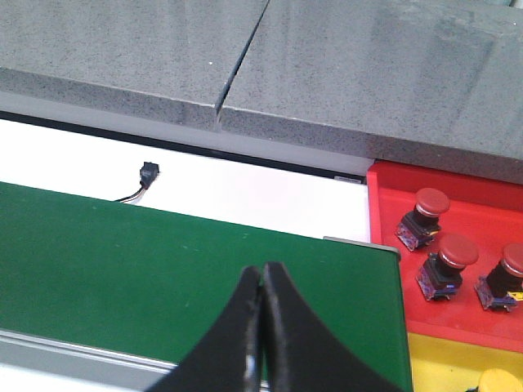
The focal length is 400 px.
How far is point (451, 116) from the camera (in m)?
0.557
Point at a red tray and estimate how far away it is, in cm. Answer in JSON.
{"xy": [485, 212], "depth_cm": 55.7}
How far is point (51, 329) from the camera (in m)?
0.319
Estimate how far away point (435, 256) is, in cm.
43.4
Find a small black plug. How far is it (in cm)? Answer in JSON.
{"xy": [149, 171], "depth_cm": 54.6}
